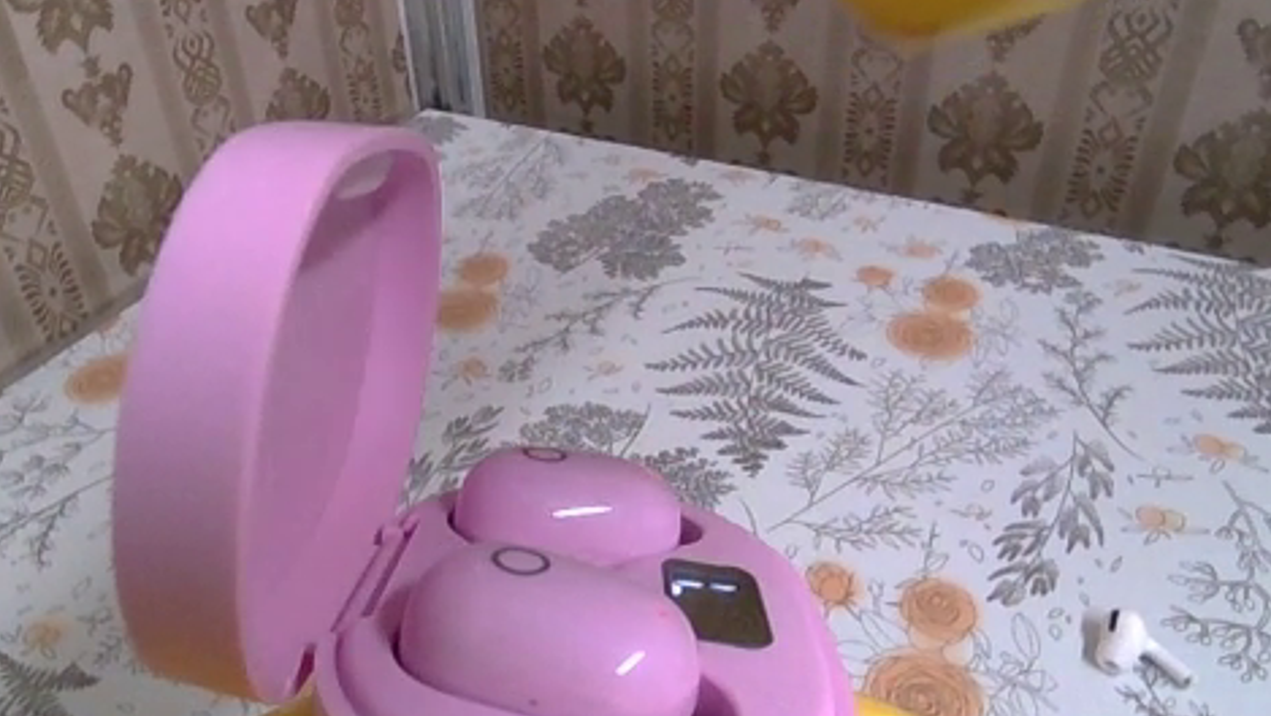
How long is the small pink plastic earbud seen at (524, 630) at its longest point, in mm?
20
